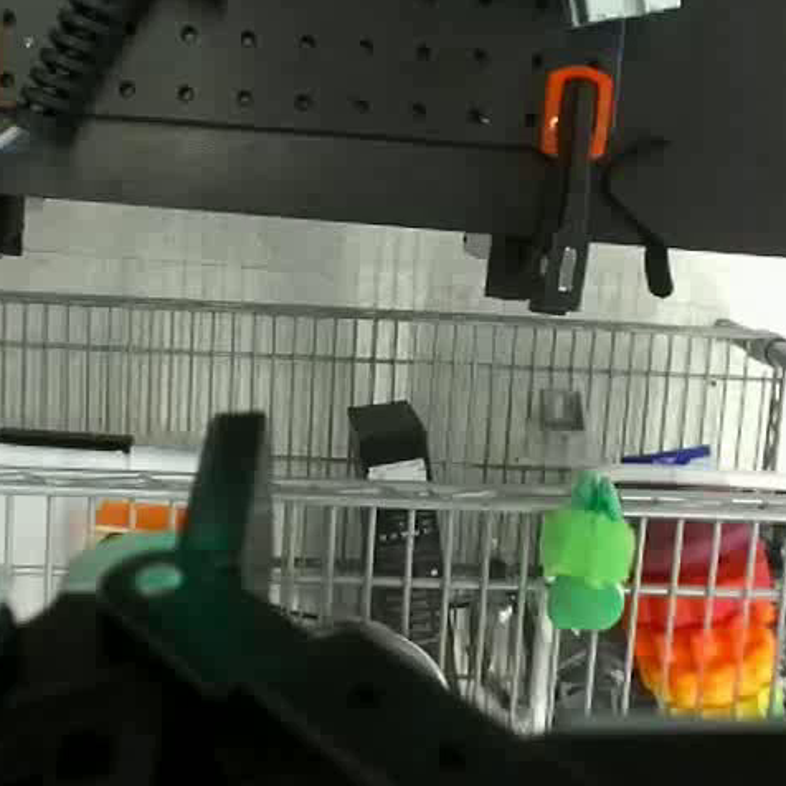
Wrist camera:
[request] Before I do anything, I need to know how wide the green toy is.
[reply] approximately 0.046 m
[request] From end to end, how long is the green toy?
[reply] approximately 0.080 m
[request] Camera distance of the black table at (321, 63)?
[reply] approximately 0.541 m
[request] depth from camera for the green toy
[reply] approximately 0.589 m
